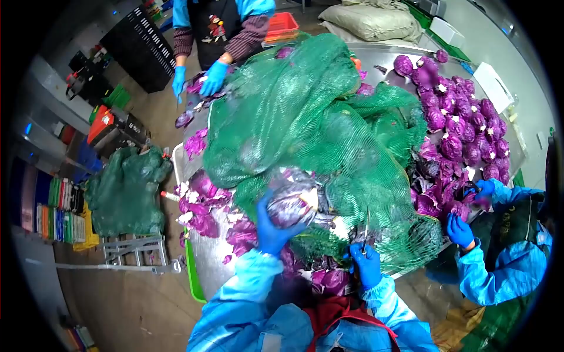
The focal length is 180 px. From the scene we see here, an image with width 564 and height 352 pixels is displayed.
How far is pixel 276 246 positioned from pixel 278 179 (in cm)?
25.5

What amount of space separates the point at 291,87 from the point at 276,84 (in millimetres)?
42

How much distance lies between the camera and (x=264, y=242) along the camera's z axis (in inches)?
15.12

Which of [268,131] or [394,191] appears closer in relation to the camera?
[268,131]

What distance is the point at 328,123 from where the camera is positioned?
53.5cm

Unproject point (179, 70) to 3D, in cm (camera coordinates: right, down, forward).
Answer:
(-50.0, -51.3, 64.2)

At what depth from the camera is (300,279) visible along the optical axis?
19.44 inches

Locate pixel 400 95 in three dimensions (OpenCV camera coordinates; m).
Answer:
(0.384, -0.273, 0.461)

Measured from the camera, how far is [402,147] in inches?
21.00

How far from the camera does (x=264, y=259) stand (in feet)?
1.221

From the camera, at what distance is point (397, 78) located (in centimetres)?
69.3

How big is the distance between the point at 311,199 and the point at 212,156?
1.131ft

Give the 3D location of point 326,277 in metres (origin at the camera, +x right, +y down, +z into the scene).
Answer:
(0.133, 0.310, 0.488)

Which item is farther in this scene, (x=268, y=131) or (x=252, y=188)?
(x=252, y=188)

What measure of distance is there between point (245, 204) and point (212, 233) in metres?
0.166

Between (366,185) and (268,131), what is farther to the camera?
(366,185)

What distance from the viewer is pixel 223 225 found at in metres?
0.569

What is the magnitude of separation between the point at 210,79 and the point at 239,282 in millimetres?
730

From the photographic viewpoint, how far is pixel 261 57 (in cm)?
68.7

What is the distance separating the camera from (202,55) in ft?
2.296

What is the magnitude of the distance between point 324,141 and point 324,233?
0.278 meters
